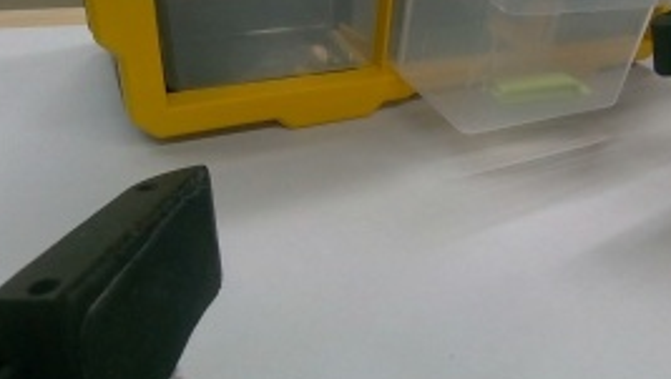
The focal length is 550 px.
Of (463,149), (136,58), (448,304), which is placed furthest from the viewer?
(463,149)

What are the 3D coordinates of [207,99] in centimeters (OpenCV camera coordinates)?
(-6.2, -4.5, 27.9)

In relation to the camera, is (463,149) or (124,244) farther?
(463,149)

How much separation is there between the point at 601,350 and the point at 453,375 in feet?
0.190

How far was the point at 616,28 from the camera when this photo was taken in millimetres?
255

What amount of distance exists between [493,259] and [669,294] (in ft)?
0.245

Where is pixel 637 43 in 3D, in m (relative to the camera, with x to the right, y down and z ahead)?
(0.161, -0.078, 0.268)

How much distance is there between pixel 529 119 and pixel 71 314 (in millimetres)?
254

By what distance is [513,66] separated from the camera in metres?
0.247

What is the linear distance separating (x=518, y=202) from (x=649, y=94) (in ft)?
0.650

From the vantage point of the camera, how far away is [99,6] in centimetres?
23.0

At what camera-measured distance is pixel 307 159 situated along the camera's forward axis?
282mm

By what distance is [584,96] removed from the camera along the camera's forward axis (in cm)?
27.9

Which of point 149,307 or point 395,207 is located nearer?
point 149,307

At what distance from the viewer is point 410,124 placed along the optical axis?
318 millimetres

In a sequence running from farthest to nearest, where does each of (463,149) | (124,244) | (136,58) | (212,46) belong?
(463,149) > (212,46) > (136,58) > (124,244)

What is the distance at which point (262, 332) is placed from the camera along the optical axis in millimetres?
196

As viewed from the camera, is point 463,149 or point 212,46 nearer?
point 212,46

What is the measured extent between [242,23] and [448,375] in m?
0.192

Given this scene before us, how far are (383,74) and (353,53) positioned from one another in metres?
0.021

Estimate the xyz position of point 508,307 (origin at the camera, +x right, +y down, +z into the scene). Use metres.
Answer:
(0.067, 0.046, 0.207)

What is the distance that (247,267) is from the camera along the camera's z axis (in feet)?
0.725

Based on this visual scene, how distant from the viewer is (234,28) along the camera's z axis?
276 mm
